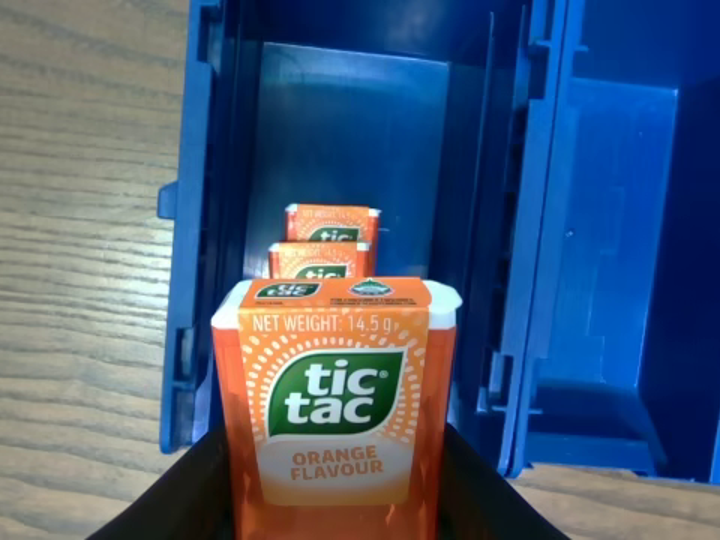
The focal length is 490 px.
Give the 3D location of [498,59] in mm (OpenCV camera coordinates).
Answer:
(43, -65, 154)

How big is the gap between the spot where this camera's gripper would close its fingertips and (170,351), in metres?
0.06

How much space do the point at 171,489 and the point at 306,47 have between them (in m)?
0.18

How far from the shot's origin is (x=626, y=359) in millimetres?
225

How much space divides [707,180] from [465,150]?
0.10 m

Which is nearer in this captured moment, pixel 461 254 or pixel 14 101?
pixel 461 254

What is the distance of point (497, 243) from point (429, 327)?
75mm

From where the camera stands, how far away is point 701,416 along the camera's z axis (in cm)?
19.0

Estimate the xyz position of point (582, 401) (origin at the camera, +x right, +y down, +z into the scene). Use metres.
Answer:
(0.097, 0.057, 0.218)

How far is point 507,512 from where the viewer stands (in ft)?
0.21

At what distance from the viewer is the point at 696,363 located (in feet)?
0.64

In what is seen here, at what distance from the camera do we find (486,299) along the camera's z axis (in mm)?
145

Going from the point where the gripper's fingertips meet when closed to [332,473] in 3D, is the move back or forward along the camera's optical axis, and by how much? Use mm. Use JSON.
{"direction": "back", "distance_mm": 17}

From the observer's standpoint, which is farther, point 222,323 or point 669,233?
point 669,233

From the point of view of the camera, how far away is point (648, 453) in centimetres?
19.8

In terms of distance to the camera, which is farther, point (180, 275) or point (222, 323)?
point (180, 275)

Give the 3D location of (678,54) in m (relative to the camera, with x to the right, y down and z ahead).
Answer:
(0.116, -0.079, 0.185)

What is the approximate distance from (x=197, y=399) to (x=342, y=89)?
0.14 meters

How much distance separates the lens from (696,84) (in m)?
0.21

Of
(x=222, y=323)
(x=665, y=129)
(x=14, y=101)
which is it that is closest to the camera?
(x=222, y=323)

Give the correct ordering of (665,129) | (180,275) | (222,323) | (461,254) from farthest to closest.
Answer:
(665,129) → (461,254) → (180,275) → (222,323)

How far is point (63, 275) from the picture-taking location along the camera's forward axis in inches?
7.90

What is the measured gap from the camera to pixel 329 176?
20.7 centimetres

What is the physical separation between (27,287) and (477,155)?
7.53 inches

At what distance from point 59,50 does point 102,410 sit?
15.6cm

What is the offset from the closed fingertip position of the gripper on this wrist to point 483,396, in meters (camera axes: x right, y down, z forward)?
(0.043, 0.001, 0.049)

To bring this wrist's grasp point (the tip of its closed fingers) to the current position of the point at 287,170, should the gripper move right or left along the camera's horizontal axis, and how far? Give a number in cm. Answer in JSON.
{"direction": "left", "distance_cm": 2.4}
